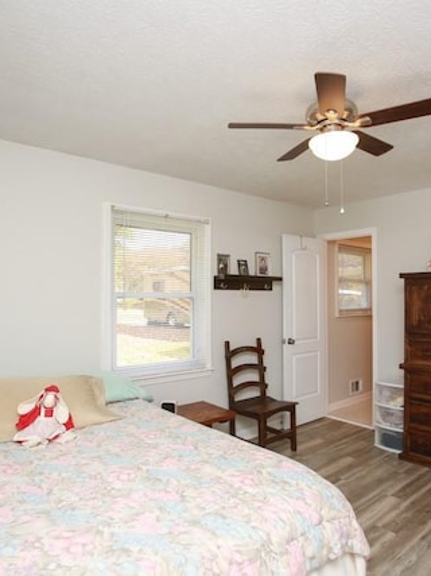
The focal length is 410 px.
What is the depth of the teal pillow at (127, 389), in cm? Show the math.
Endpoints: (104, 396), (150, 394)
Actual size ≈ 32.7 cm
Size in pixels = √((150 - 104)² + (396 - 394)²) = 46 px
Distance = focal length × actual size / size in pixels = 410 × 32.7 / 46 = 291.5 cm
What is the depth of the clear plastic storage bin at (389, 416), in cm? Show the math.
Endpoints: (375, 416), (403, 416)
Actual size ≈ 26.0 cm
Size in pixels = 403 - 375 = 28 px
Distance = focal length × actual size / size in pixels = 410 × 26.0 / 28 = 380.7 cm
